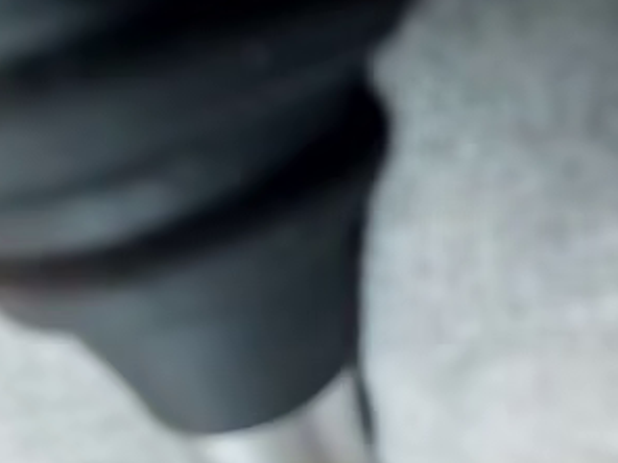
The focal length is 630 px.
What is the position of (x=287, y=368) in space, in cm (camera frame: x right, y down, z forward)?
(-0.2, 1.4, 6.3)

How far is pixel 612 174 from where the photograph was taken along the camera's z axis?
7.2 centimetres

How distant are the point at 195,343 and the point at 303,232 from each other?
0.047 feet

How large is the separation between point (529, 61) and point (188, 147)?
36 mm

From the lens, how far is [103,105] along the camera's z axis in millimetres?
48

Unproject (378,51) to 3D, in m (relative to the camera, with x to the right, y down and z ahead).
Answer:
(0.006, -0.016, 0.059)

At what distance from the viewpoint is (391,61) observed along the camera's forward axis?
6.4cm

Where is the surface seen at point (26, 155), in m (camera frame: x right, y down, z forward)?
(-0.021, -0.005, 0.050)

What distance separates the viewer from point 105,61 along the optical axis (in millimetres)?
48

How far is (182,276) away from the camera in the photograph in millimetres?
53

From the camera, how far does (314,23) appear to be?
5.1 cm

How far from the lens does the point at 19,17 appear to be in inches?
1.89

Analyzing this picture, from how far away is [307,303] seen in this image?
60mm

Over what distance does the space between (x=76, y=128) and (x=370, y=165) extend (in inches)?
0.93

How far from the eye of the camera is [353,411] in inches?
2.80
